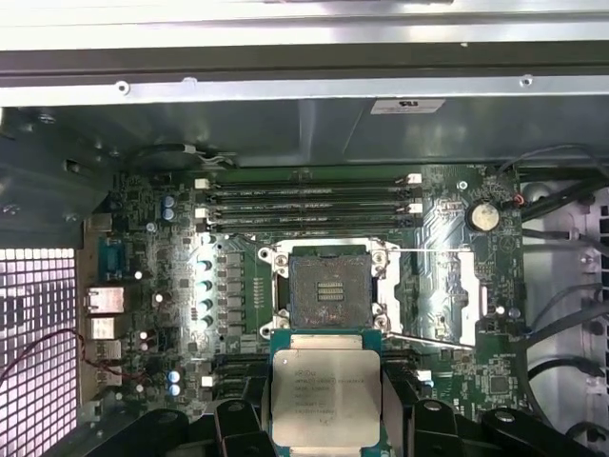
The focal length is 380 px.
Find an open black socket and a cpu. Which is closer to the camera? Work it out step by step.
Open black socket: pixel (330, 290), depth ≈ 27.2 cm
Cpu: pixel (326, 391), depth ≈ 14.4 cm
Compare the depths: 14.4 < 27.2
Closer: cpu
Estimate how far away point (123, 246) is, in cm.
27.5
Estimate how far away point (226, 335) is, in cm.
27.4
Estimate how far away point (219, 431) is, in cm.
9.3
